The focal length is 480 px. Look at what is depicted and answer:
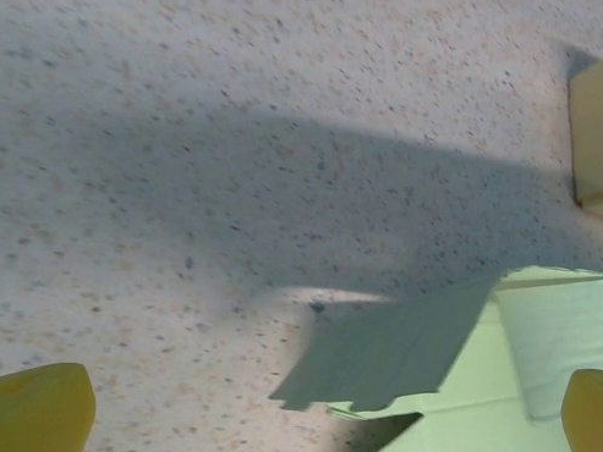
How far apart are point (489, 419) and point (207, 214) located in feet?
0.579

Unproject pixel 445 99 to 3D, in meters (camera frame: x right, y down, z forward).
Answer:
(0.091, -0.080, 0.296)

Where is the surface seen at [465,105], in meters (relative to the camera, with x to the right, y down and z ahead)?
(0.106, -0.078, 0.302)

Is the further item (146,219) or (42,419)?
(146,219)

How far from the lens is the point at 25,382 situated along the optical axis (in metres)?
0.082

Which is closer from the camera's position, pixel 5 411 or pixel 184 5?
pixel 5 411

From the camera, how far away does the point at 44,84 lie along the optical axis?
0.675 ft

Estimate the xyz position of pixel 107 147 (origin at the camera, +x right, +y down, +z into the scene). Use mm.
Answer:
(-85, -35, 210)

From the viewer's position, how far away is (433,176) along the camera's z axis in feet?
0.912

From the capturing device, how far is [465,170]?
0.947 feet

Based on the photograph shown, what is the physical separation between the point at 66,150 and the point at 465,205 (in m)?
0.214

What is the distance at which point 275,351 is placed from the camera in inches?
8.57

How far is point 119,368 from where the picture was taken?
192mm

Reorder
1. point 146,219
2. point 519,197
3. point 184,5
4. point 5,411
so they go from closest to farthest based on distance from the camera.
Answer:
point 5,411
point 146,219
point 184,5
point 519,197

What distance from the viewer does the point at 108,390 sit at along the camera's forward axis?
0.189 m

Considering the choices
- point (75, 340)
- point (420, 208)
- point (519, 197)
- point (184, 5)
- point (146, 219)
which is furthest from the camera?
point (519, 197)

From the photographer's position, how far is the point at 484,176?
0.294 metres

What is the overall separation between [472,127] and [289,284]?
0.538ft

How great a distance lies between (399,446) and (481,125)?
0.201 metres

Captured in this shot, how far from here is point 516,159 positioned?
309 mm

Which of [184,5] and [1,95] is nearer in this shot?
[1,95]

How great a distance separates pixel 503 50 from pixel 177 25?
0.227 metres

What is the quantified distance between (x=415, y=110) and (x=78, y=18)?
185 mm
